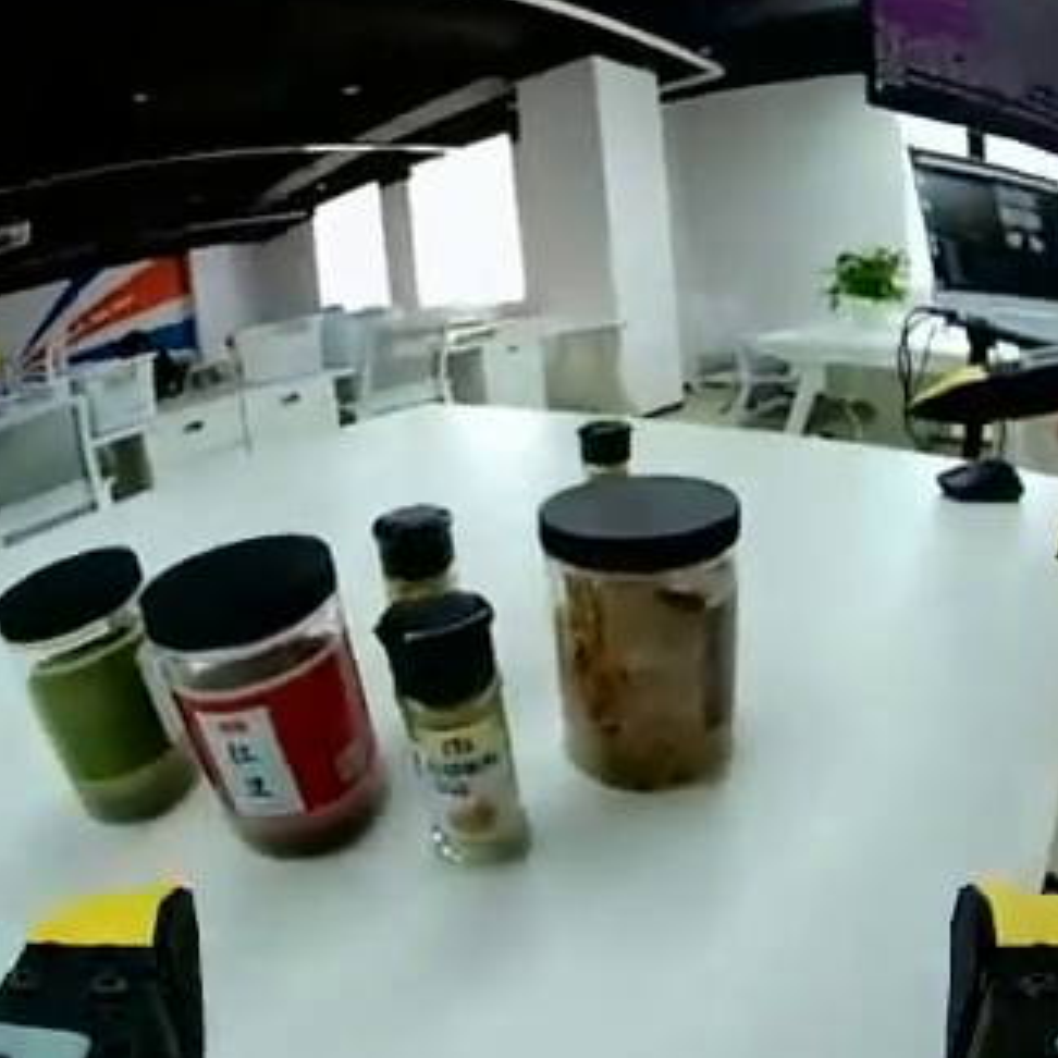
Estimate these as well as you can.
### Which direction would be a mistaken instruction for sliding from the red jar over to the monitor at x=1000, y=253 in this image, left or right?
Left

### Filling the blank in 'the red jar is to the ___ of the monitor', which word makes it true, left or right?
Left

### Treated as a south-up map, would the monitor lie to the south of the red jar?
Yes

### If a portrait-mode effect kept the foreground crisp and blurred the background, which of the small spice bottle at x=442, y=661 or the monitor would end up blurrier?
The monitor

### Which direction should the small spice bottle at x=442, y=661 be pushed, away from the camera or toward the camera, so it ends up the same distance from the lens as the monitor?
Away from the camera

